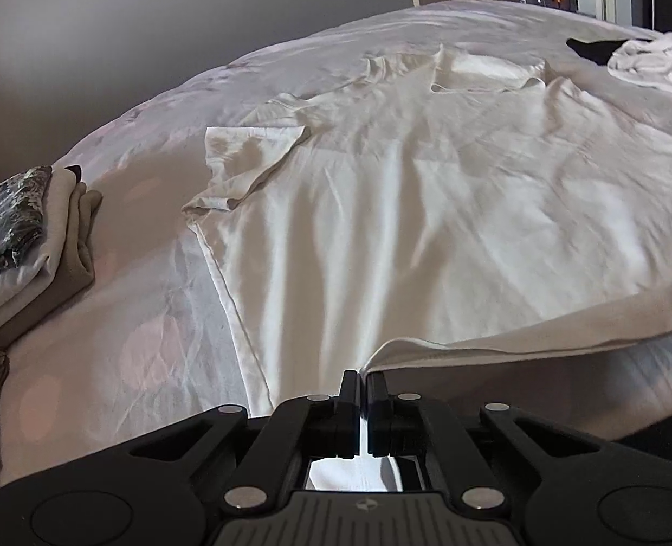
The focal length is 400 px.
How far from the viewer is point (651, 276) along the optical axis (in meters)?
0.223

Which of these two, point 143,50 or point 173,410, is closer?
point 173,410

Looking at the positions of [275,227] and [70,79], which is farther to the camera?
[70,79]

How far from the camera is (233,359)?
0.932 feet

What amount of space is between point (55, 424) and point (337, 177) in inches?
14.40

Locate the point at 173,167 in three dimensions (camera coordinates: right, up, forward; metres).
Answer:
(-0.252, 0.162, 0.573)

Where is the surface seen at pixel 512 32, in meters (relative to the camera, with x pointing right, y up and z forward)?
(0.368, 0.521, 0.696)

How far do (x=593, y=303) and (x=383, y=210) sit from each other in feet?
0.627

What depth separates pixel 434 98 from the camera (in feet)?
1.655

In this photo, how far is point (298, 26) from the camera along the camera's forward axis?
1.697 metres

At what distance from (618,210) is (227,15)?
188.5 centimetres

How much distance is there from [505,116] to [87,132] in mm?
1921

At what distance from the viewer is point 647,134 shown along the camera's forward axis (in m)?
0.341

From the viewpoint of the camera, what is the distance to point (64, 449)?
258mm

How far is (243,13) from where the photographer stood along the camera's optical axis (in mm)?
1582

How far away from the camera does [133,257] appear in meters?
0.424

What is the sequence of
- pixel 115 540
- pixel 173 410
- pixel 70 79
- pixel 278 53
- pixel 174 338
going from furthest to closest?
pixel 70 79
pixel 278 53
pixel 174 338
pixel 173 410
pixel 115 540

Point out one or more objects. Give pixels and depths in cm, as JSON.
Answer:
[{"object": "bed", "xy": [109, 334], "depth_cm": 34.3}, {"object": "white T-shirt", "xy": [418, 182], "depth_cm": 36.6}]
